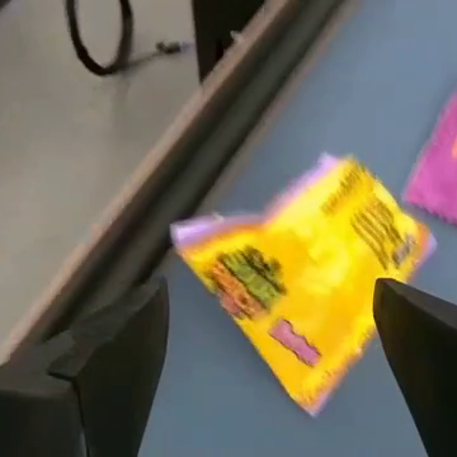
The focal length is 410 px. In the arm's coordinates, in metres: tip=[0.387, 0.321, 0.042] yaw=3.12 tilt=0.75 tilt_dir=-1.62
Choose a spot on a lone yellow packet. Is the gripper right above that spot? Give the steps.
Lone yellow packet: pixel (309, 269)
Spot straight below the gripper: (267, 321)
Error right in the picture ≈ 0.014 m
Error up in the picture ≈ 0.016 m
Picture right, in the arm's axes = (cos(yaw), sin(yaw)) = (cos(3.12), sin(3.12)) = (-1.000, 0.022)
Picture up, in the arm's axes = (-sin(yaw), cos(yaw)) = (-0.022, -1.000)
Move = error right × picture right + error up × picture up = 0.014 × (-1.000, 0.022) + 0.016 × (-0.022, -1.000) = (-0.014, -0.016) m
Target = tip + move = (0.387, 0.321) + (-0.014, -0.016) = (0.373, 0.305) m
Distance to move = √((-0.014)² + (-0.016)²) = 0.021 m
Lined up (within 0.02 m)? 0.021 ≥ 0.02, so no
